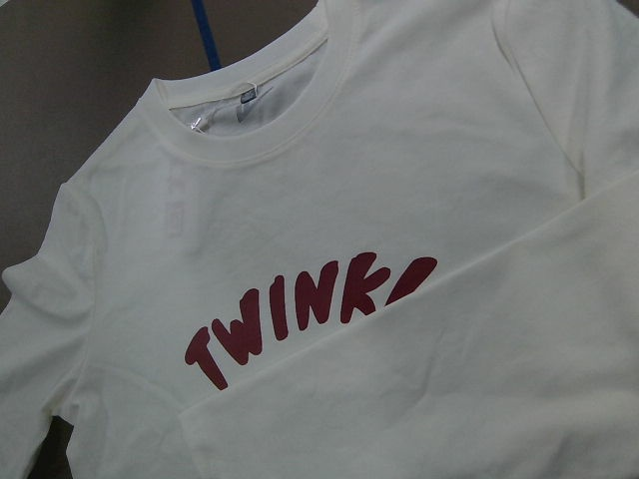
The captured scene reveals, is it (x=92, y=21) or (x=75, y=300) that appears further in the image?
(x=92, y=21)

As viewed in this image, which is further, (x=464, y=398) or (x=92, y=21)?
(x=92, y=21)

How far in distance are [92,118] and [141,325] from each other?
20.1 cm

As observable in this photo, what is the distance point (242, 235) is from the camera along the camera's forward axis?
35.7 centimetres

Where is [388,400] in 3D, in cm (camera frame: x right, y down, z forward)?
(4.4, 10.6, 30.0)

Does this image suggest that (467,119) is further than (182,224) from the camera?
No

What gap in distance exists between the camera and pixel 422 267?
30.2cm

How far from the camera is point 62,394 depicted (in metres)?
0.41

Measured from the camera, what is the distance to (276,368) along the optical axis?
33.1 cm

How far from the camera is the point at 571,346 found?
0.27m

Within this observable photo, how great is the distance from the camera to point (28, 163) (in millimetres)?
456

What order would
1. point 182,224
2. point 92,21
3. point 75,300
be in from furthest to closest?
1. point 92,21
2. point 75,300
3. point 182,224

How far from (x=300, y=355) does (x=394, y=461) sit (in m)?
0.09

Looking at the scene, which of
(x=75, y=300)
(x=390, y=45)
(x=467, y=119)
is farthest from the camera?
(x=75, y=300)

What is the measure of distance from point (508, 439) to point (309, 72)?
0.28 meters

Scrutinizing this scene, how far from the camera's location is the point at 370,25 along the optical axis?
335 millimetres

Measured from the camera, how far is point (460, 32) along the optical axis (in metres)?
0.31

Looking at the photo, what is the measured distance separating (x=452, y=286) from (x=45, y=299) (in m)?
0.36

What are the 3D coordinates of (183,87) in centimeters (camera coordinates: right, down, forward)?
(-11.7, -12.8, 39.2)

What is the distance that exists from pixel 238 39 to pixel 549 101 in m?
0.24

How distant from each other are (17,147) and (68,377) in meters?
0.24

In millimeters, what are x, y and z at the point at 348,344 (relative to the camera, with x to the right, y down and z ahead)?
(19, 73, 314)

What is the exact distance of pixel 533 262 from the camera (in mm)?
278
